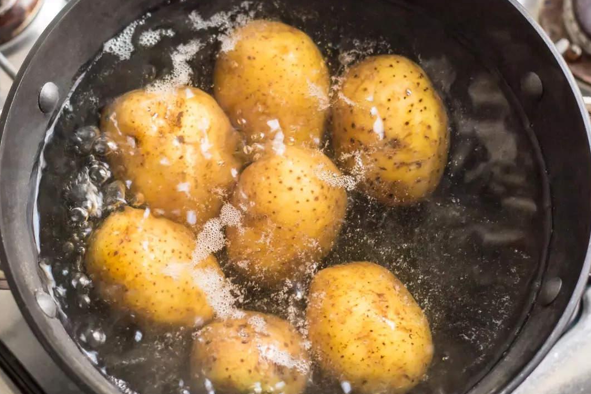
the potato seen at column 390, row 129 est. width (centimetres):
5.1
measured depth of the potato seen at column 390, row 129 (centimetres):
40.2
